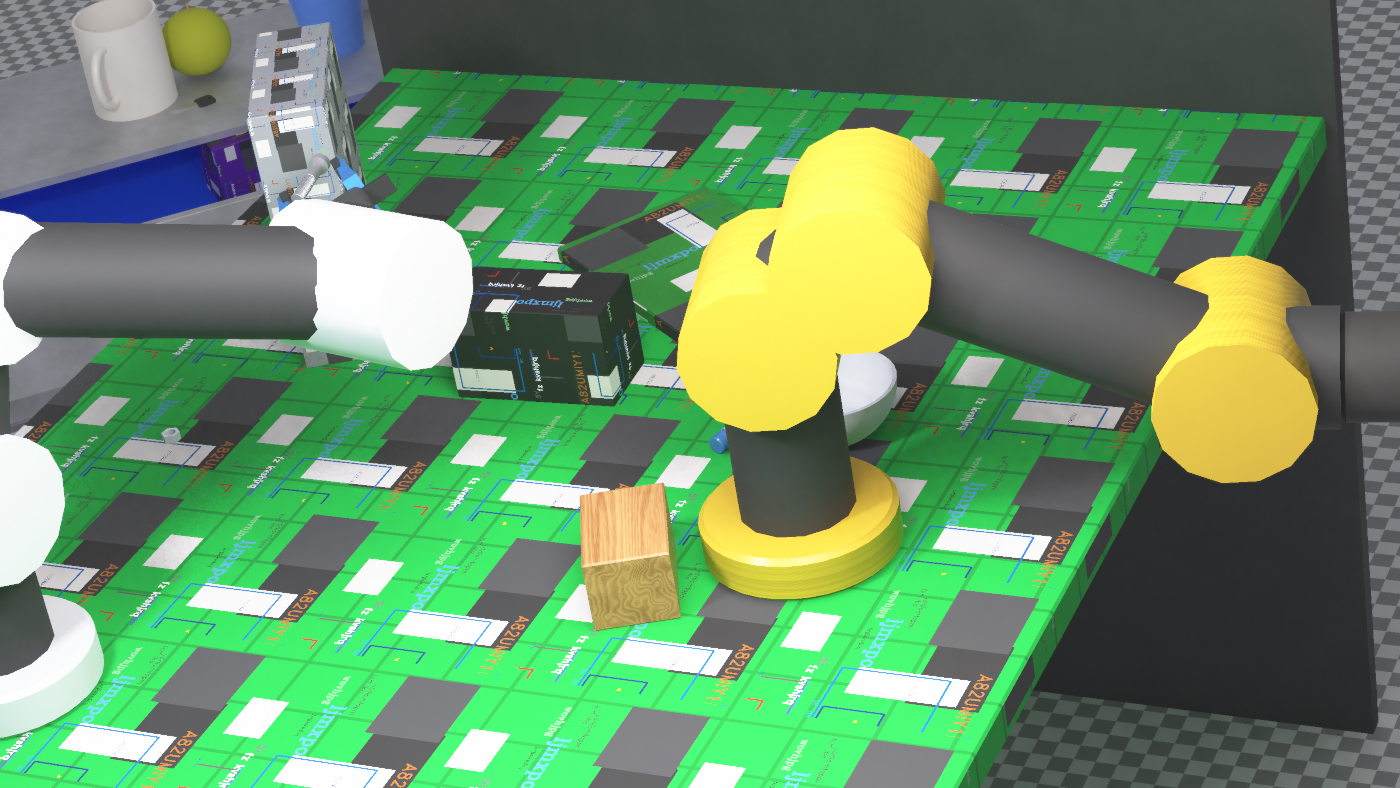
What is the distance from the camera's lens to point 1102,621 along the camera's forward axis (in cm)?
318.1

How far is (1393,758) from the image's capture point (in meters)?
3.089

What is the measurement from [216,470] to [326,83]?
315 millimetres

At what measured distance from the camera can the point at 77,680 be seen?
2323 mm

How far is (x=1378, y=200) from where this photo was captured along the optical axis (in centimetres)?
398.8

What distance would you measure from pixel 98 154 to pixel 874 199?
1590 mm

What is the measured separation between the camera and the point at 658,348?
263.8 cm

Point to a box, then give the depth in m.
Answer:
(548, 337), 2.557 m

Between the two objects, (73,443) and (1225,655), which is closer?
(73,443)

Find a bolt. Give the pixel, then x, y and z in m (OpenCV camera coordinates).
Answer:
[311, 176], at (-0.294, -0.165, 2.543)

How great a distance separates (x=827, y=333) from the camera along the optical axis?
2.205 metres

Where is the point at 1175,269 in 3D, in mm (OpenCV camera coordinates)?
(371, -97, 2623)

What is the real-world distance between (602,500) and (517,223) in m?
0.557

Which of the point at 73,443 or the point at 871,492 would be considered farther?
the point at 73,443

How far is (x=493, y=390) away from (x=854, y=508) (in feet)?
1.273

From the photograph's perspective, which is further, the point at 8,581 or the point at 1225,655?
the point at 1225,655

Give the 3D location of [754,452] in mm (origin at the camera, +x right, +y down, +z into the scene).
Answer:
(37, 40, 2287)

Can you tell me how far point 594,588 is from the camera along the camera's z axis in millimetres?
2296

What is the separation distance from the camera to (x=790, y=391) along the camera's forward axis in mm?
2232
